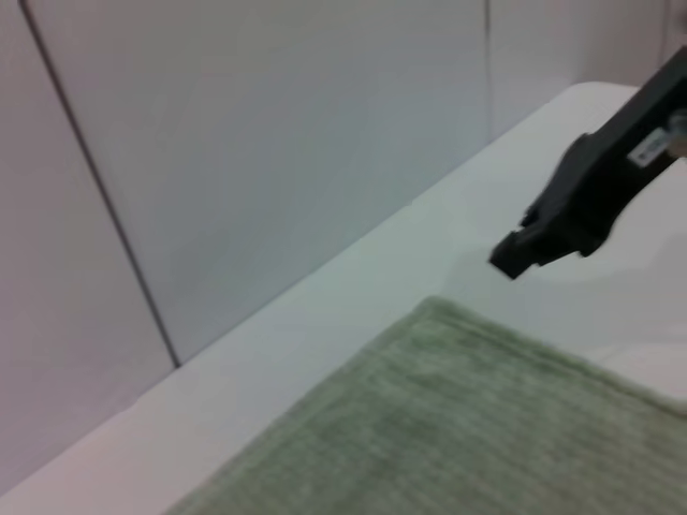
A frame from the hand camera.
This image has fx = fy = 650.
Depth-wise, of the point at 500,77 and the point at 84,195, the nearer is the point at 84,195.
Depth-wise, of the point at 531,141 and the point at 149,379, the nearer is the point at 149,379.
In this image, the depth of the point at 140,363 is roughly 46.1cm.
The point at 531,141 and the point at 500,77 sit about 7.1cm from each other.
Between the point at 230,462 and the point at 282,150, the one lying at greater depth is the point at 282,150.
